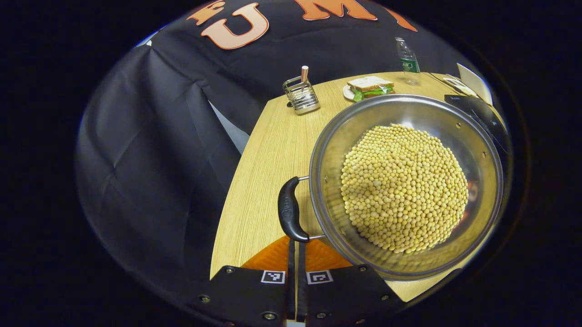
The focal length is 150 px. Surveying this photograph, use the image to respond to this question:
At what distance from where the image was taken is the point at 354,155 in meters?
0.186

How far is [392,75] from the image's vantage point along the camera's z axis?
364 millimetres

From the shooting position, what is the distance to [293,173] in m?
0.226

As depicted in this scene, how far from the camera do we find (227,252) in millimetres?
160

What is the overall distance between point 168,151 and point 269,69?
60.1 cm

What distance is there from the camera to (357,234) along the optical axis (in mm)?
121

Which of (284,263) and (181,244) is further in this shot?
(181,244)

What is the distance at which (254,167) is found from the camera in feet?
0.908

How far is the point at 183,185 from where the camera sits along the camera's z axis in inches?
18.19

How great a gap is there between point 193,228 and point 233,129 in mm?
587

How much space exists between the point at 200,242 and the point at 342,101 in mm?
762

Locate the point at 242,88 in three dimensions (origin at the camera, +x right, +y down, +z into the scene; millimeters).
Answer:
(-256, -465, 644)

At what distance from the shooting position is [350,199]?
149 millimetres

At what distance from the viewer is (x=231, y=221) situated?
0.199 metres

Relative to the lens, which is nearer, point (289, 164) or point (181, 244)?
point (289, 164)

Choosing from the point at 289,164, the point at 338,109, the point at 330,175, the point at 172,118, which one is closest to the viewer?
the point at 330,175

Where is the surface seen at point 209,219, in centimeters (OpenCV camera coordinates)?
(-36.0, 27.2, 53.2)

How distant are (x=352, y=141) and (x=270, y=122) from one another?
273 millimetres

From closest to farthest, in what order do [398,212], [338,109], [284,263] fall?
[284,263]
[398,212]
[338,109]

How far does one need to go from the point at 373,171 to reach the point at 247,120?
0.733m

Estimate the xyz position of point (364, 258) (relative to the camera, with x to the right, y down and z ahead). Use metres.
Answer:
(0.057, 0.082, 0.080)

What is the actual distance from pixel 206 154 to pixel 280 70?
1.846 feet

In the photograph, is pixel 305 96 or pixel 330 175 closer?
pixel 330 175
